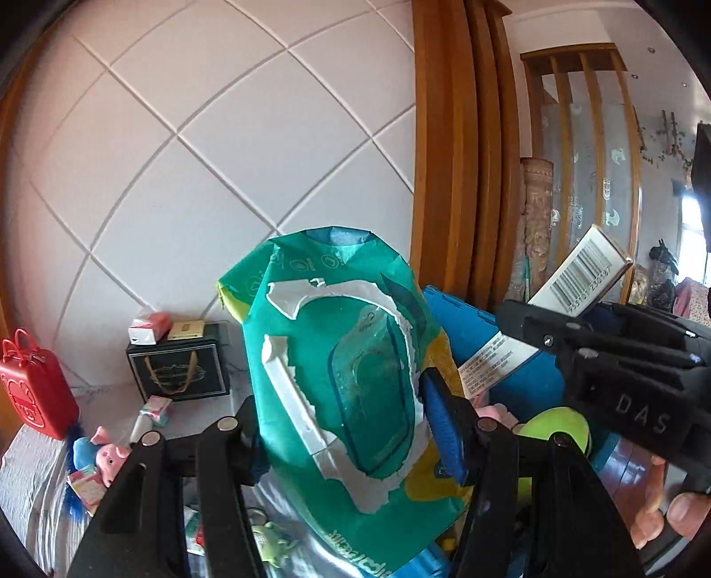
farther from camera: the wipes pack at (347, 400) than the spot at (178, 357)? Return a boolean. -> False
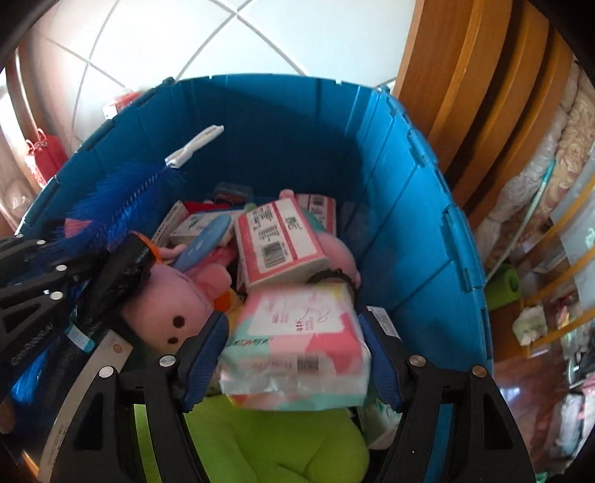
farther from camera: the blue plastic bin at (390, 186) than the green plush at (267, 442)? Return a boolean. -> True
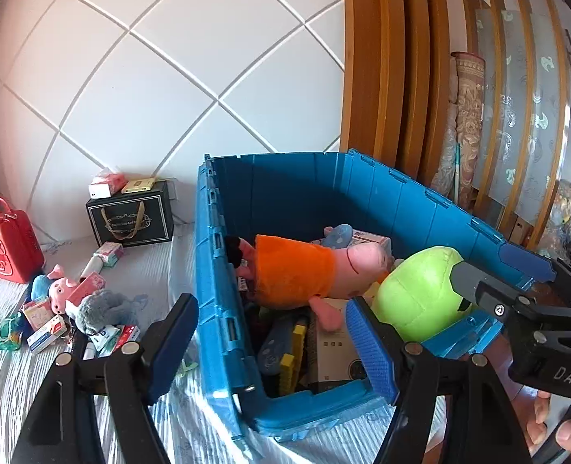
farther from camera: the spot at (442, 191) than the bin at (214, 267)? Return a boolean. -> True
